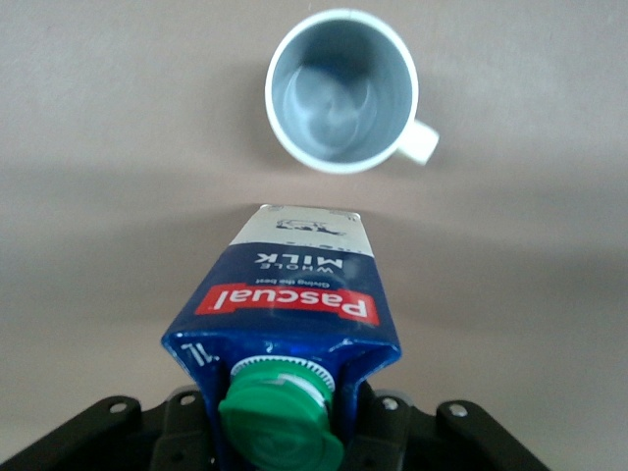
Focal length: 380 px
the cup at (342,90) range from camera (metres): 0.29
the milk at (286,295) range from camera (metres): 0.13
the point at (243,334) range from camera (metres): 0.11
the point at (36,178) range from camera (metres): 0.30
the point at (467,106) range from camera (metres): 0.29
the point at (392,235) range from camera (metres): 0.32
